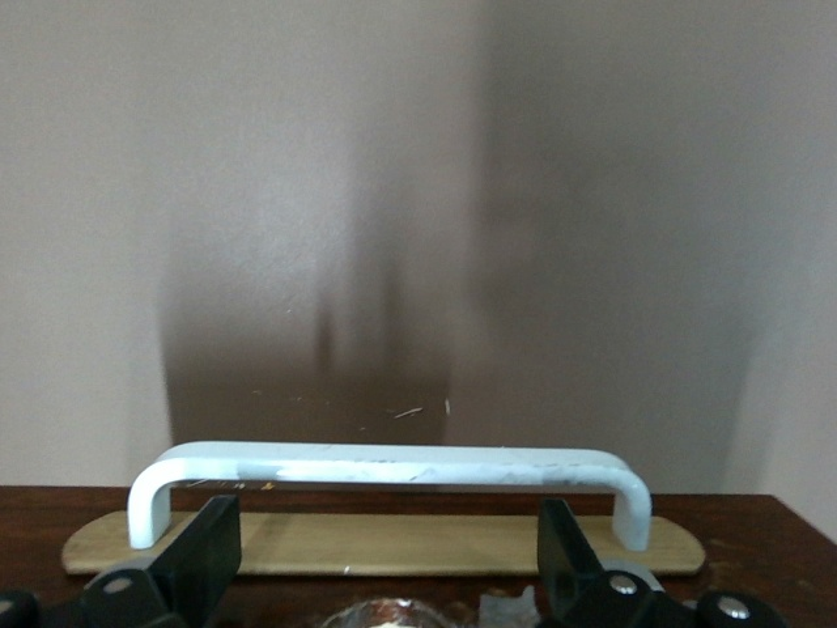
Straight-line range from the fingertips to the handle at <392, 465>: 1.7 cm.
